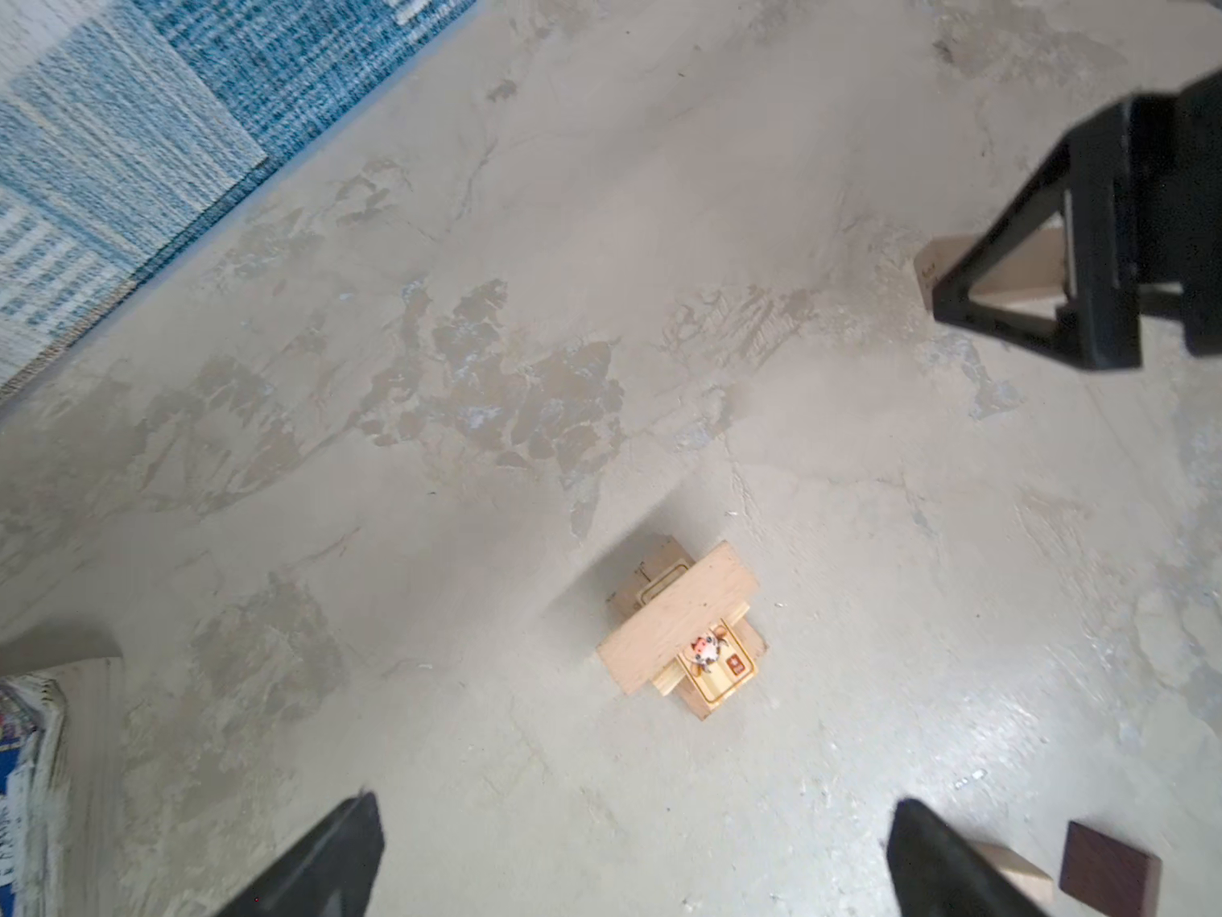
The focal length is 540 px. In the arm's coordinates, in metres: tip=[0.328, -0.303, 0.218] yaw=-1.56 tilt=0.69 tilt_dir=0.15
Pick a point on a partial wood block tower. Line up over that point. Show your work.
Partial wood block tower: pixel (681, 626)
Going straight down, the gripper lands at: (666, 669)
Gap right in the picture: about 0.007 m
Gap up in the picture: about 0.017 m
Picture right, in the arm's axes = (cos(yaw), sin(yaw)) = (cos(-1.56), sin(-1.56)) = (0.011, -1.000)
Picture up, in the arm's axes = (-sin(yaw), cos(yaw)) = (1.000, 0.011)
Move = gap right * picture right + gap up * picture up = 0.007 * (0.011, -1.000) + 0.017 * (1.000, 0.011) = (0.017, -0.007) m
Target = tip + move = (0.328, -0.303) + (0.017, -0.007) = (0.345, -0.310) m
Length of the move = sqrt(0.017^2 + (-0.007)^2) = 0.018 m
Lined up to begin with (within 0.02 m)? 0.018 < 0.02, so yes
